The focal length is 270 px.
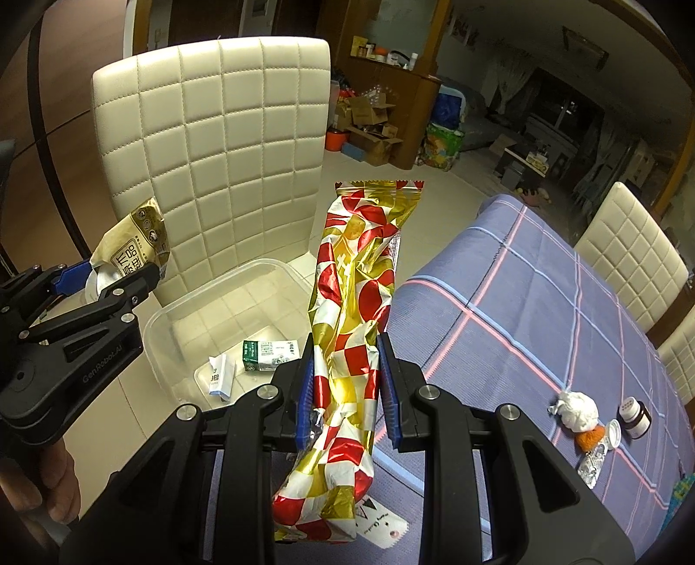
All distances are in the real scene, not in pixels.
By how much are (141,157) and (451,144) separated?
254.9 centimetres

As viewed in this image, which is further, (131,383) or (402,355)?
(131,383)

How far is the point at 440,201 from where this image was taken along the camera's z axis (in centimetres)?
192.9

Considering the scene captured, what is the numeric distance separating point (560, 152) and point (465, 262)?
6094mm

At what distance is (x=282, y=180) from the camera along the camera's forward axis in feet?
1.496

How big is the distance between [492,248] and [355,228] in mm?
266

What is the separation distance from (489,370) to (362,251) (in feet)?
0.552

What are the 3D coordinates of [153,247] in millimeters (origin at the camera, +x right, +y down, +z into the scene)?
(-120, -19, 134)

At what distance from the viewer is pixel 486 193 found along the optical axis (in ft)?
7.528

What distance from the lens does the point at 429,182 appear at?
2.113 meters

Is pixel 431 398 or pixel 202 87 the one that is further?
pixel 202 87

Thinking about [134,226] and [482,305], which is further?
[482,305]

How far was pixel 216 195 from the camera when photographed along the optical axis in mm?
384

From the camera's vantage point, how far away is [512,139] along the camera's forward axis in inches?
136.05

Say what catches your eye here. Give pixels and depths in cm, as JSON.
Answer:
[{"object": "red-gold wrapper", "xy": [352, 330], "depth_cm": 11.1}]

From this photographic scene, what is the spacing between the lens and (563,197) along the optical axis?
3283mm

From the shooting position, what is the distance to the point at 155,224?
5.17 inches

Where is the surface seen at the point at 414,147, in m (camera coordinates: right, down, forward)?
(0.575, -1.117, 2.039)
